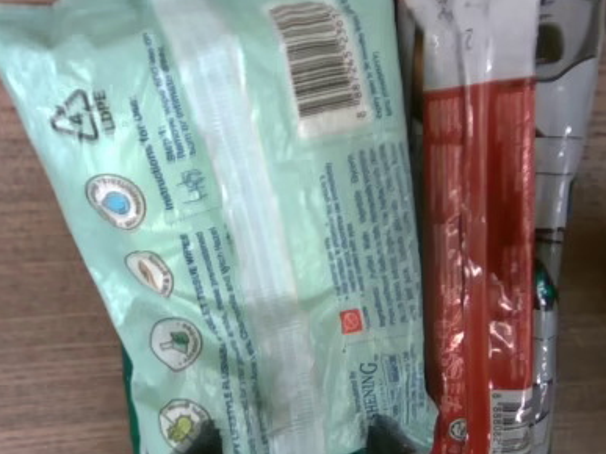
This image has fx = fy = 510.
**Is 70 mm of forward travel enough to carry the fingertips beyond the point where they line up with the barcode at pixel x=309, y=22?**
yes

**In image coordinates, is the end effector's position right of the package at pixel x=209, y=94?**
yes

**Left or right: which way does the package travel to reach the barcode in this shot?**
right

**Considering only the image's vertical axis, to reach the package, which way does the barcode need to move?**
down

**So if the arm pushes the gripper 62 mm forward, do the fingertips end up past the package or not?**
yes

